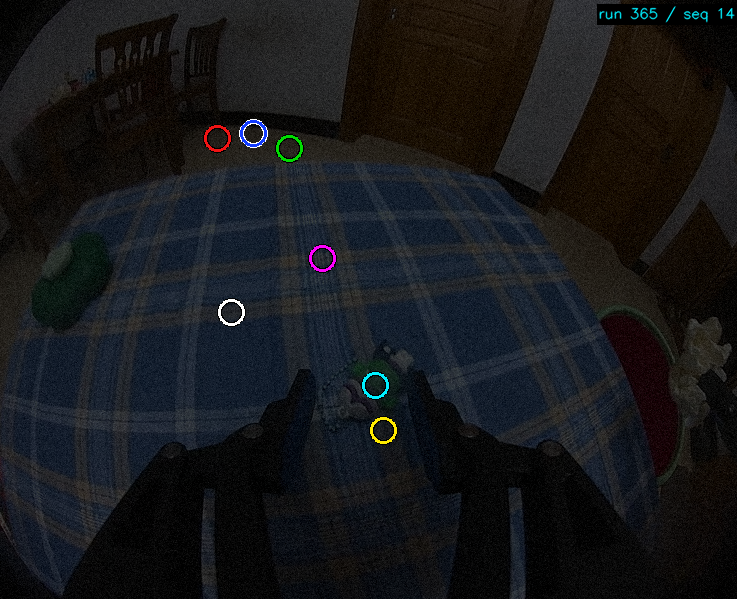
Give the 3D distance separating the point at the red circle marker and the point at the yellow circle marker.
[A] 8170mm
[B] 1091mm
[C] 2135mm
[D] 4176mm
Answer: [C] 2135mm
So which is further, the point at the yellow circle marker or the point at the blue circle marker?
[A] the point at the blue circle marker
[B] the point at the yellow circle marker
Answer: [A] the point at the blue circle marker
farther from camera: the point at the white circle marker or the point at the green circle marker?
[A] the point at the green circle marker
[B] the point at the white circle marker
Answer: [A] the point at the green circle marker
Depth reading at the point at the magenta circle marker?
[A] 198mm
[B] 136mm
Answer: [A] 198mm
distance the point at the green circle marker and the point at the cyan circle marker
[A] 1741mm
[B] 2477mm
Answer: [A] 1741mm
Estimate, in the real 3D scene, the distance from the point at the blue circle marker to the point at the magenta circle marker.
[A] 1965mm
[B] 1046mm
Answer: [A] 1965mm
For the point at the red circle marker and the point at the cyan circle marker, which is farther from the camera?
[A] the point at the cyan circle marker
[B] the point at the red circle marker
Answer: [B] the point at the red circle marker
